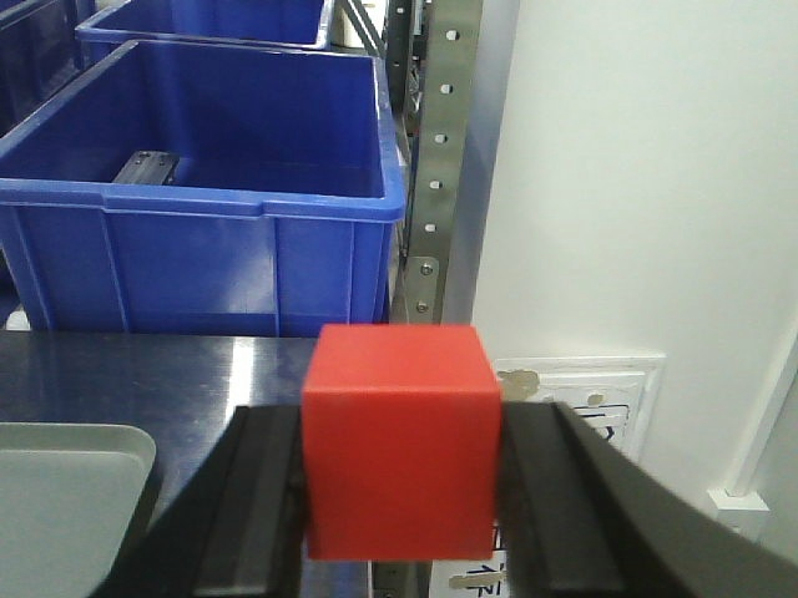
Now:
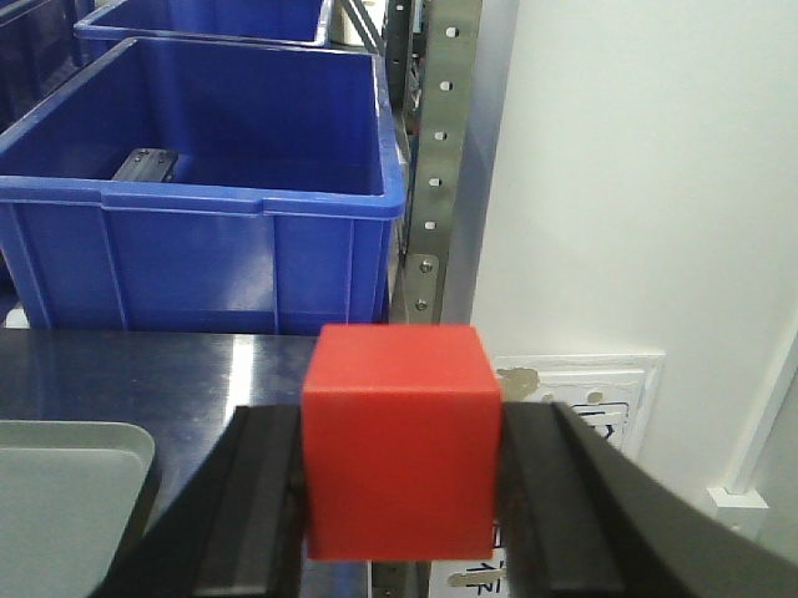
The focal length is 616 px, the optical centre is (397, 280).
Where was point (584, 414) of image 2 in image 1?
[584, 416]
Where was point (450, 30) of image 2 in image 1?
[451, 33]
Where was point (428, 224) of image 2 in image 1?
[428, 227]
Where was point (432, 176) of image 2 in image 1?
[432, 178]
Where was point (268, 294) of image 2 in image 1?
[269, 296]
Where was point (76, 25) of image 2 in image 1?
[77, 28]
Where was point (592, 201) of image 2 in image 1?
[593, 203]
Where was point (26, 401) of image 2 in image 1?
[28, 403]
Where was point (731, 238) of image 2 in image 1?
[731, 240]
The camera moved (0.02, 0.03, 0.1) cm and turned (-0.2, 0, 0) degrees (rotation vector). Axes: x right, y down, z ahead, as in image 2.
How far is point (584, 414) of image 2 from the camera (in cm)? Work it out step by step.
Match in image 1: (584, 416)
Lens distortion: small
Corrected for the turn = (584, 416) rotated by (0.2, 0, 0) degrees = (584, 414)
Disparity in x = 584 - 584 = 0 px, too small to triangulate
Estimated depth ≈ 91.7 cm
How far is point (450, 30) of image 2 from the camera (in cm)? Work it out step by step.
Match in image 1: (451, 33)
Lens distortion: small
Corrected for the turn = (451, 33) rotated by (0.2, 0, 0) degrees = (451, 31)
Disparity in x = 451 - 450 = 1 px, too small to triangulate
Estimated depth ≈ 60.1 cm
